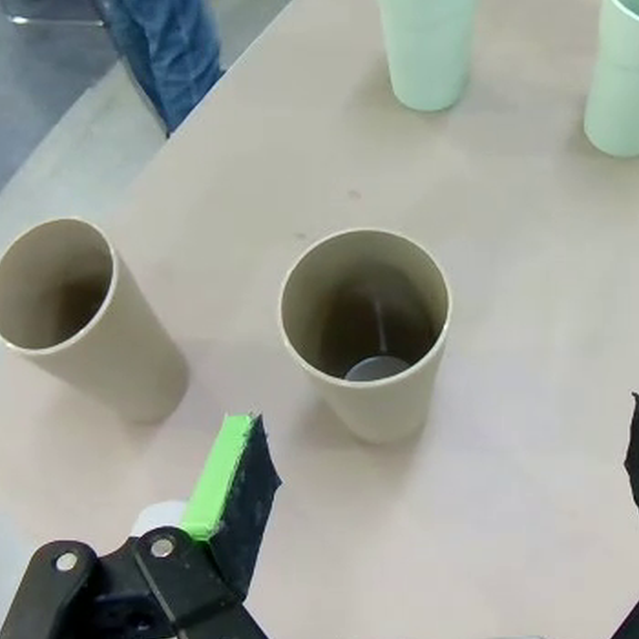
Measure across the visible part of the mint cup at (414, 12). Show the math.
True span ≈ 7.5 cm
Endpoints: (380, 12), (475, 12)
Span in the image = 475 - 380 = 95 px
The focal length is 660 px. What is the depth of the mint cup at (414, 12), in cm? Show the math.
Depth = focal length × true span / span in the image = 660 × 7.5 / 95 = 52.1 cm
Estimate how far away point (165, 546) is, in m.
0.09
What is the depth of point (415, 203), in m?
0.54
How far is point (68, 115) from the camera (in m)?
1.86
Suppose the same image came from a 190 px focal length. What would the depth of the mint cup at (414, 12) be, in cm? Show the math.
Depth = focal length × true span / span in the image = 190 × 7.5 / 95 = 15.0 cm
